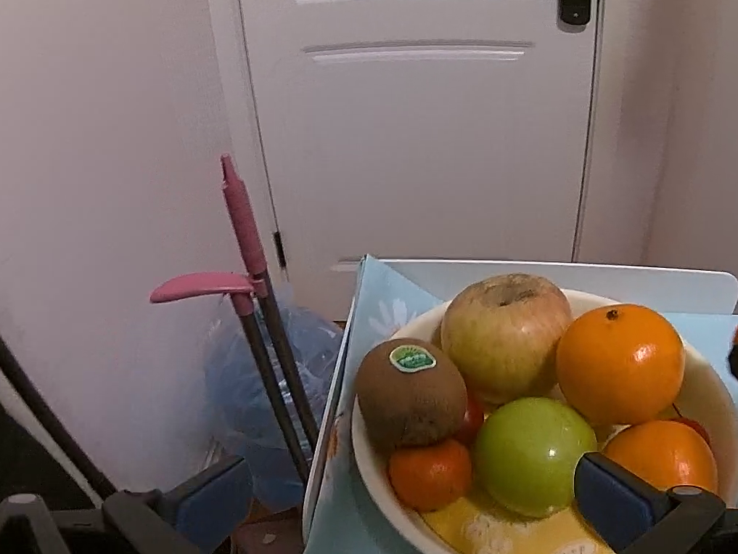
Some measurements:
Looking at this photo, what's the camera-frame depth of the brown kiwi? 23.3cm.
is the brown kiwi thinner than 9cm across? Yes.
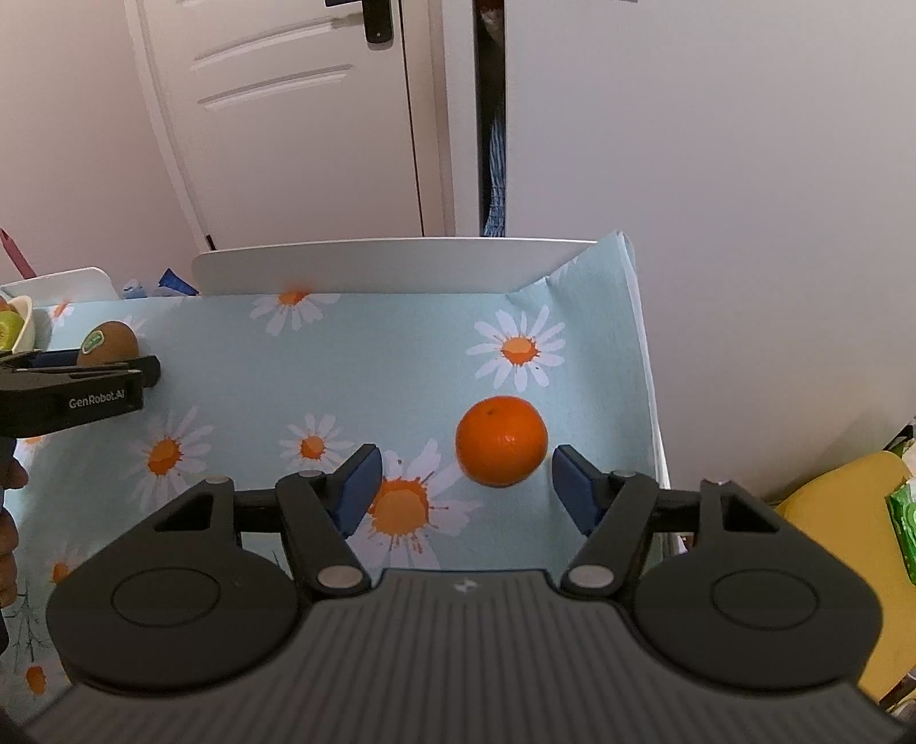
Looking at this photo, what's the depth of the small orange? 15.6cm.
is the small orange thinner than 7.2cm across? Yes.
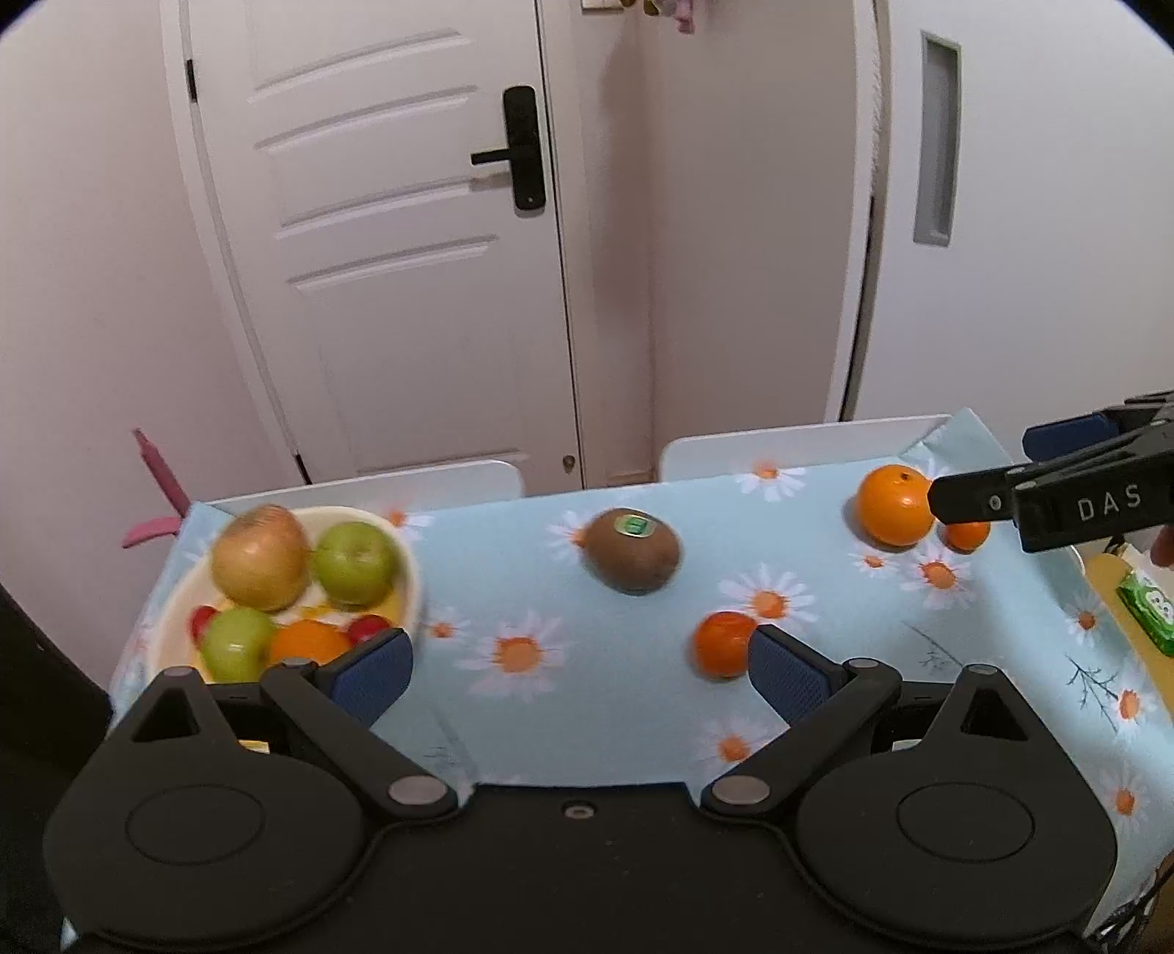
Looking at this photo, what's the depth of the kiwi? 32.1cm.
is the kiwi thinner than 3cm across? No.
